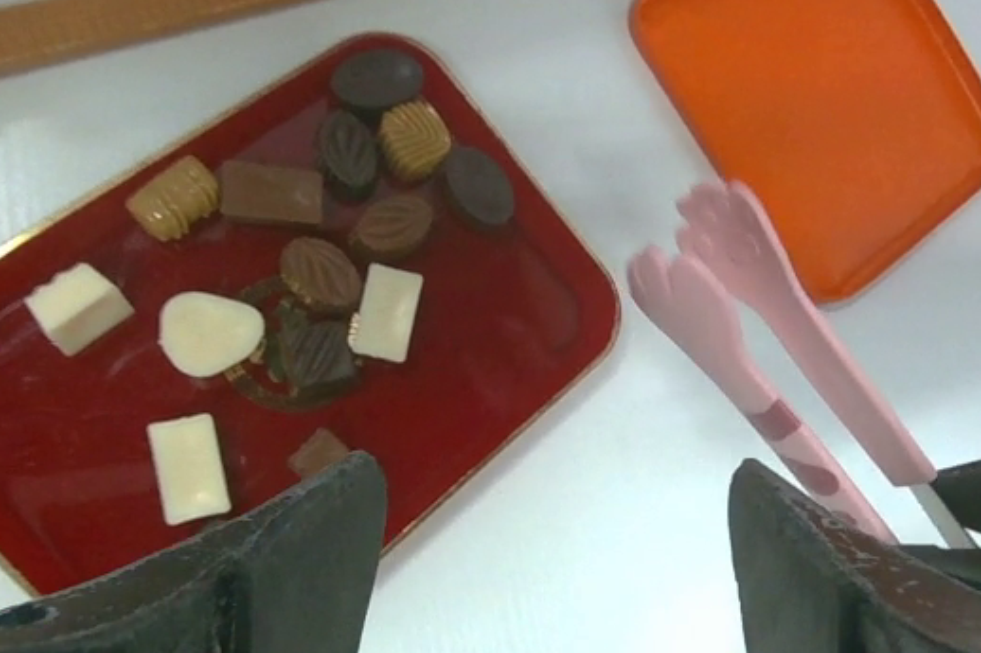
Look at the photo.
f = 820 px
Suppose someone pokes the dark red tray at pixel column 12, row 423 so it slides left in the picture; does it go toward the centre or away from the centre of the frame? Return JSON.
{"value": "away from the centre"}

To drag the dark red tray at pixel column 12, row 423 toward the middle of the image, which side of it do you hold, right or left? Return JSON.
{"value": "right"}

